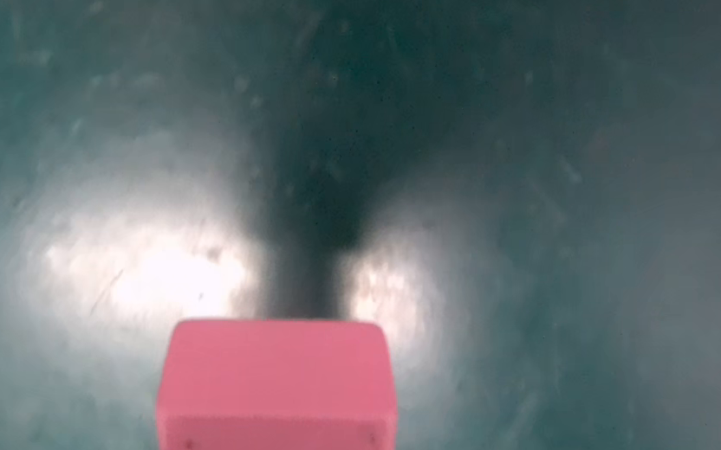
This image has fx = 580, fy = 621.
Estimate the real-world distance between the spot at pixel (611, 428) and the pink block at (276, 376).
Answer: About 99 millimetres
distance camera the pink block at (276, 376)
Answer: About 77 millimetres
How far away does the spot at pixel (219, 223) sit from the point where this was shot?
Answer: About 116 millimetres
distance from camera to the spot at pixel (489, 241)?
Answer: About 122 millimetres
